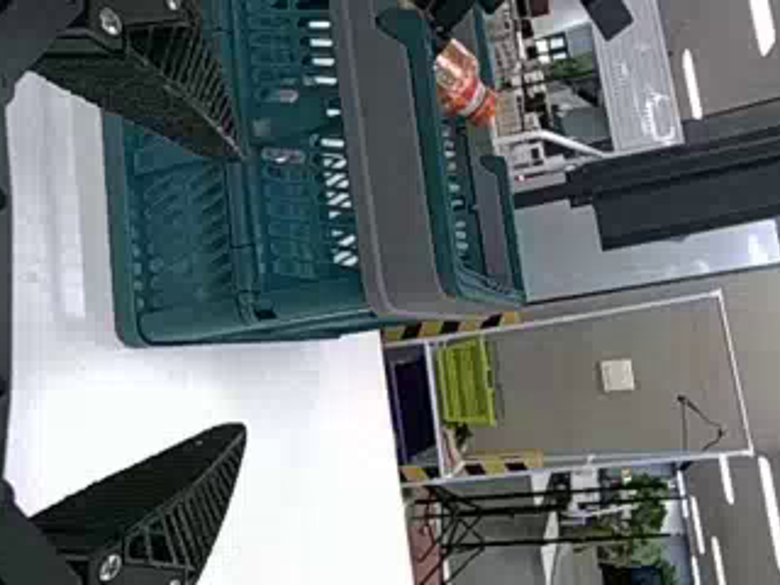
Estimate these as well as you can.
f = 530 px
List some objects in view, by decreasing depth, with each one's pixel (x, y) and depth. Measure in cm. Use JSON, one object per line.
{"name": "orange plastic bottle", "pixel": [461, 88], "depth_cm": 49.1}
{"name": "teal plastic basket", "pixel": [264, 247], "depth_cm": 34.8}

